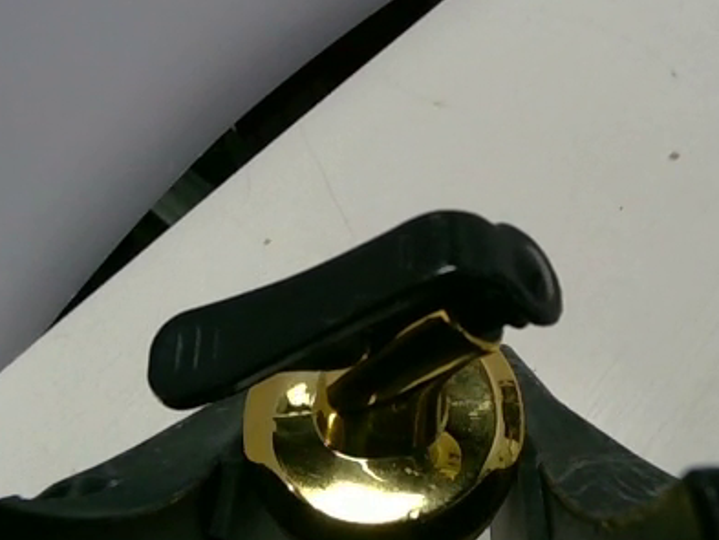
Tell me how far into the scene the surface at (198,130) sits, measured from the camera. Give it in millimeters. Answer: 498mm
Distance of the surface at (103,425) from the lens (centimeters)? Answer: 40.9cm
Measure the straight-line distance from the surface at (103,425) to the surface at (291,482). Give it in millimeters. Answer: 341mm
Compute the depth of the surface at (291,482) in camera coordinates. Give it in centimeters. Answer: 10.0cm
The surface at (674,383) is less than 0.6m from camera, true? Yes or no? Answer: yes
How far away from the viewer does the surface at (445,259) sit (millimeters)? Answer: 77mm
